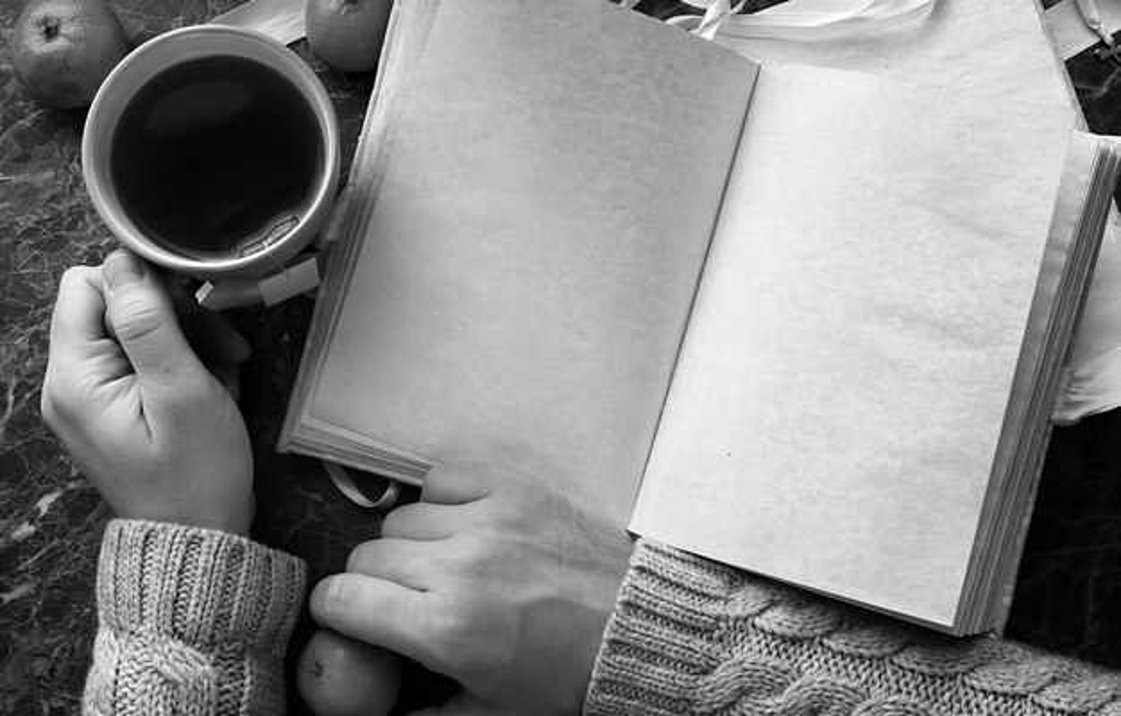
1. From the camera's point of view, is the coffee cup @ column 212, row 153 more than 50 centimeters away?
yes
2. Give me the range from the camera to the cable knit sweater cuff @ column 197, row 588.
66.7 centimeters
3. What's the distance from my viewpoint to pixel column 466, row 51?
69.5 centimeters
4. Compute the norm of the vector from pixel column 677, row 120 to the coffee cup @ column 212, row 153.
18.2 centimeters
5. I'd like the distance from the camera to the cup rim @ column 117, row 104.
65.6 centimeters
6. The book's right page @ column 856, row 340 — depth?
67.0 centimeters
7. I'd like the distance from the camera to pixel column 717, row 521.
67.6 centimeters
